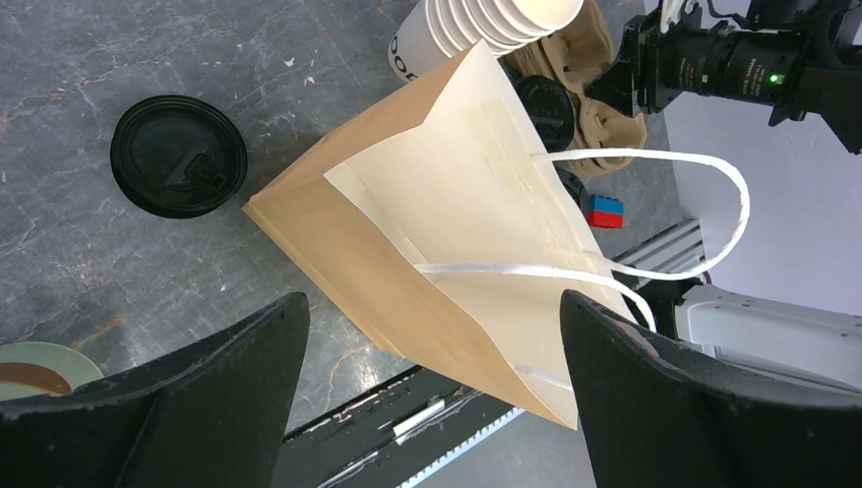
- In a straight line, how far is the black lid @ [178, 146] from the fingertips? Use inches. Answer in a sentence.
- From the end effector fingertips to the black lid @ [178, 146] it is 11.8 in.
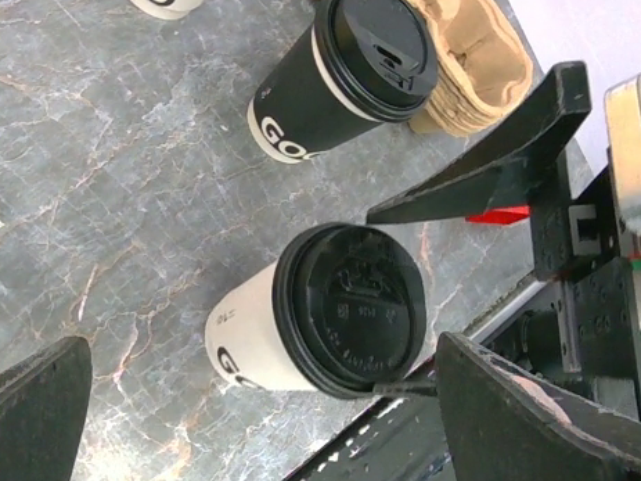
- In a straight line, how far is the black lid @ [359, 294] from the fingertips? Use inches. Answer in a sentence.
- From the end effector fingertips to the black lid @ [359, 294] it is 5.9 in.
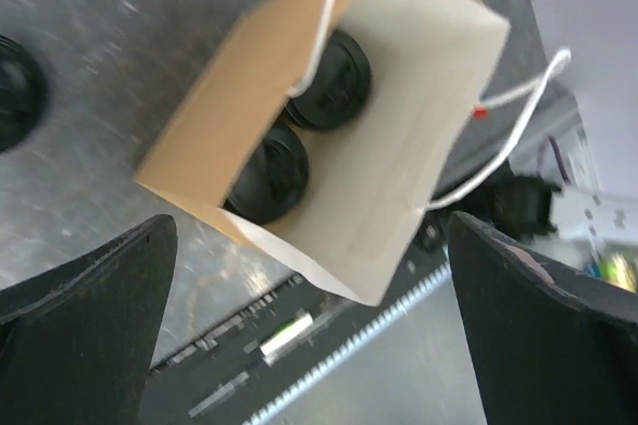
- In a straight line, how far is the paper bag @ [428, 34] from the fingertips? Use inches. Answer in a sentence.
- From the end effector fingertips to the paper bag @ [428, 34] it is 10.3 in.
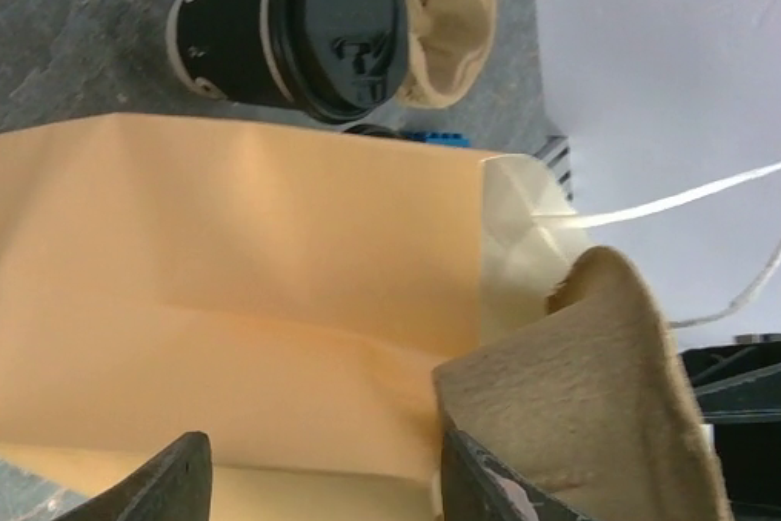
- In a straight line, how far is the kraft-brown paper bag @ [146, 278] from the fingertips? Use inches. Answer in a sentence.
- From the end effector fingertips to the kraft-brown paper bag @ [146, 278] it is 3.3 in.
